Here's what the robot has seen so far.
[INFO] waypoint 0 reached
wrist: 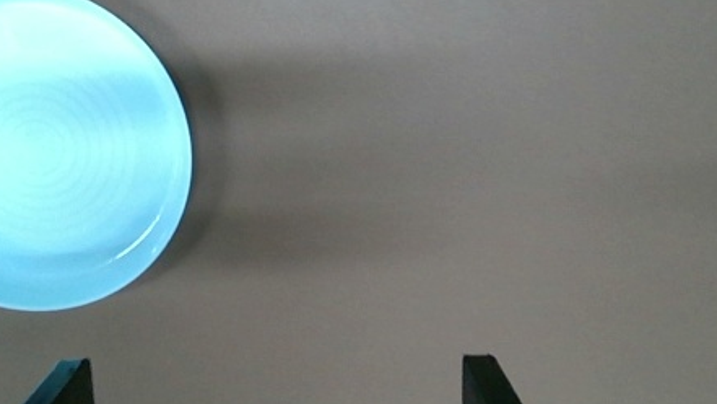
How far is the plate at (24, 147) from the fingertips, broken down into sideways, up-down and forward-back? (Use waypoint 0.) Estimate: 156 mm to the left, 32 mm up and 201 mm forward.
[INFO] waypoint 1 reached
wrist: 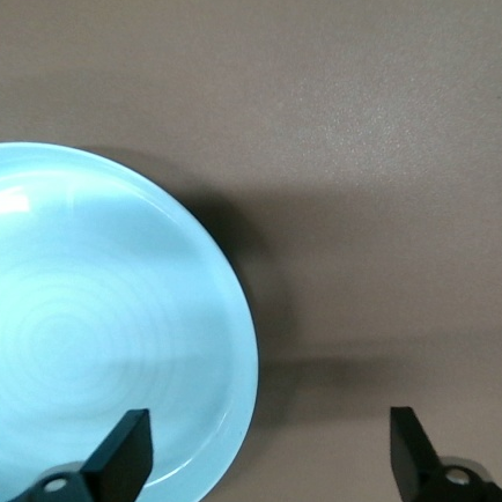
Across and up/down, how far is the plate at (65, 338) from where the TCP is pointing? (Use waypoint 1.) Just 98 mm to the left and 17 mm up.
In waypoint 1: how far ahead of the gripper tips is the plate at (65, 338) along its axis About 46 mm.
